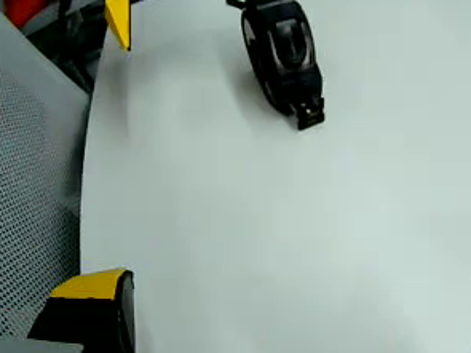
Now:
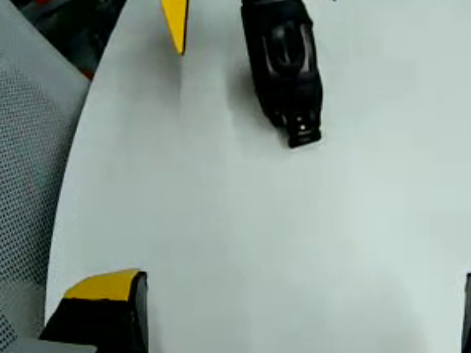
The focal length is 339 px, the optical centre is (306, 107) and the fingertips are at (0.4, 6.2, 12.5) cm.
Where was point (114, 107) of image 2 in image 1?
[121, 113]
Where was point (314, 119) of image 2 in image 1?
[317, 103]
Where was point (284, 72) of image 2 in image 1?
[290, 65]
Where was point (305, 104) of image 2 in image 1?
[308, 92]
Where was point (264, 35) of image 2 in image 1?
[270, 33]
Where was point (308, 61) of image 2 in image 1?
[309, 54]
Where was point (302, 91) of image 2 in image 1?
[304, 81]
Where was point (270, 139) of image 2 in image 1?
[279, 124]
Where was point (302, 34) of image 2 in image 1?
[303, 31]
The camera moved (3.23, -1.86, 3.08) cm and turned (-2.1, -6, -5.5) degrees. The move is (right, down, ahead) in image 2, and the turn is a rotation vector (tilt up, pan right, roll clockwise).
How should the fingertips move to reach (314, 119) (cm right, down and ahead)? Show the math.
Match in image 1: (317, 103)
Lens distortion: small
With the camera's turn undone = (317, 103) rotated by (2.1, 6, 5.5) degrees = (354, 93)
Shift in x = 354 − 314 = 40 px
Pixels from centre = 354 − 306 = 48 px
Depth = (focal length × move right − pixels from centre × move ahead) ÷ shift = (339 × 3.23 − 48 × 3.08) ÷ 40 = (1094.97 − 147.84) ÷ 40 = 947.13 ÷ 40 = 23.7 cm
Right of the camera = (x − centre x) × depth ÷ focal length = (314 − 306) × 23.7 ÷ 339 = 0.6 cm
Down from the camera = (y − centre y) × depth ÷ focal length = (119 − 107) × 23.7 ÷ 339 = 0.8 cm
From the fingertips = (right, down, depth) − fingertips = (0.6, 0.8, 23.7) − (0.4, 6.2, 12.5) = (0.2, -5.4, 11.2) cm
If I closed now, would that point be between the fingertips? no
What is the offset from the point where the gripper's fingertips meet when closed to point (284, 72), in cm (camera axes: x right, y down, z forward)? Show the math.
Match in image 1: (290, 65)
Lens distortion: small
With the camera's turn undone = (290, 65) rotated by (2.1, 6, 5.5) degrees = (330, 53)
Shift in x = 330 − 284 = 46 px
Pixels from centre = 330 − 306 = 24 px
Depth = (focal length × move right − pixels from centre × move ahead) ÷ shift = (339 × 3.23 − 24 × 3.08) ÷ 46 = (1094.97 − 73.92) ÷ 46 = 1021.05 ÷ 46 = 22.2 cm
Right of the camera = (x − centre x) × depth ÷ focal length = (284 − 306) × 22.2 ÷ 339 = -1.4 cm
Down from the camera = (y − centre y) × depth ÷ focal length = (72 − 107) × 22.2 ÷ 339 = -2.3 cm
From the fingertips = (right, down, depth) − fingertips = (-1.4, -2.3, 22.2) − (0.4, 6.2, 12.5) = (-1.8, -8.5, 9.7) cm
If I closed now, would that point be between the fingertips? no
